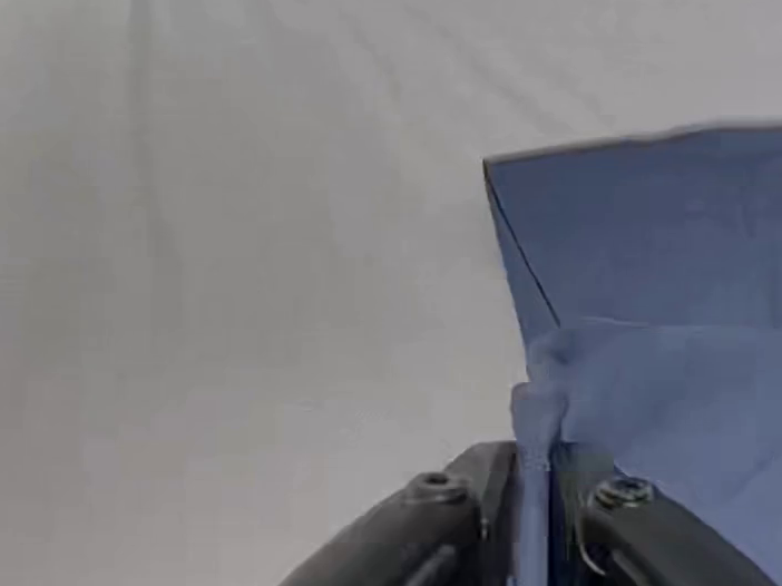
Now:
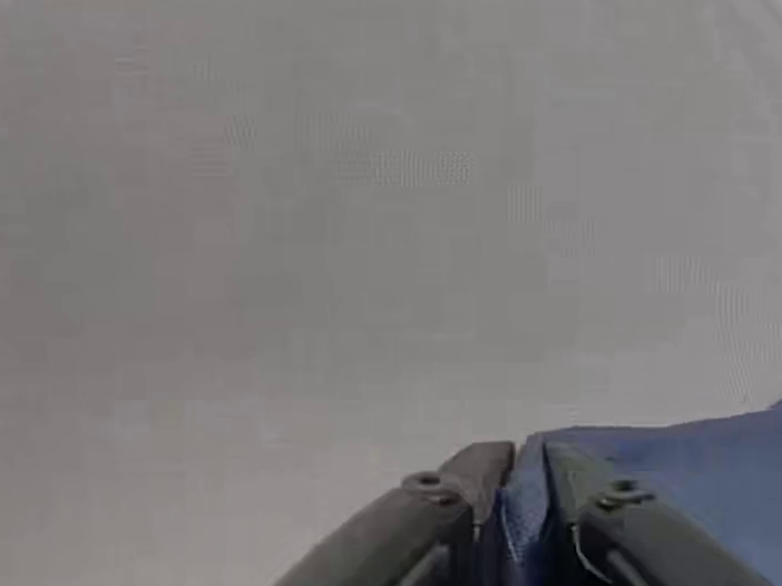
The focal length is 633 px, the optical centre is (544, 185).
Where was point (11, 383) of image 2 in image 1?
out of view
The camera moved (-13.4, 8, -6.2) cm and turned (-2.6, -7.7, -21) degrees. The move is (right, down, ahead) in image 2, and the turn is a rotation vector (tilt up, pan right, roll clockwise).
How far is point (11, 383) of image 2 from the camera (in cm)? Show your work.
Same point in image 1: out of view, so can't triangulate
Depth ≈ 12.1 cm
